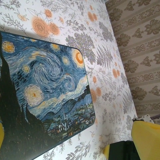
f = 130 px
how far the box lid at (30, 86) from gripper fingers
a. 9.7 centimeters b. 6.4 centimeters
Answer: b
